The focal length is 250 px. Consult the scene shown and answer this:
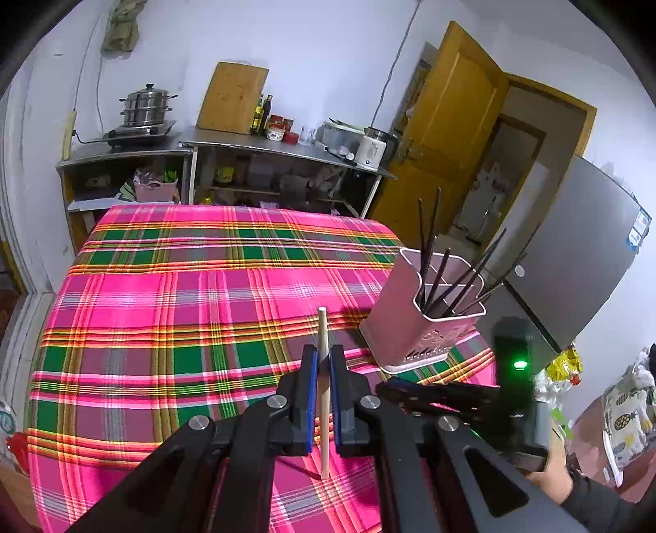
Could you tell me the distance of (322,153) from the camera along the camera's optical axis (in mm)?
1305

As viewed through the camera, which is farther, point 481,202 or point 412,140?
point 481,202

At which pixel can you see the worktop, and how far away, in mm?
(172, 295), 306 mm

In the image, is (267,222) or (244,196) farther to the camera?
(244,196)

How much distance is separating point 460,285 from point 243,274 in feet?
1.08

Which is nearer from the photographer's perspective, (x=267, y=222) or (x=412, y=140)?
(x=267, y=222)

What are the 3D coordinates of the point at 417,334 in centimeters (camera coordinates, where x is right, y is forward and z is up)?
(10.9, 28.3, -5.7)

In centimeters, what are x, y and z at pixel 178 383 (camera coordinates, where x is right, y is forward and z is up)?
(-15.9, 22.5, -10.4)

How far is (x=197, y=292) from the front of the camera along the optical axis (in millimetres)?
326

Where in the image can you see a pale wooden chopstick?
(323, 394)

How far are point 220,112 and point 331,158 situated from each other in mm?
718

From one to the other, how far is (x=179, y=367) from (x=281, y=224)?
0.39 metres

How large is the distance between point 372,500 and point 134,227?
57.7cm

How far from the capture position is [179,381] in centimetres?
22.7

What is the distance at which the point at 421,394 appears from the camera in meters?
0.21

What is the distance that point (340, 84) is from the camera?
4.075 feet

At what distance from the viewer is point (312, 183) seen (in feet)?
5.09

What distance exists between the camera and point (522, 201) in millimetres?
2130

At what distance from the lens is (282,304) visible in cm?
36.0
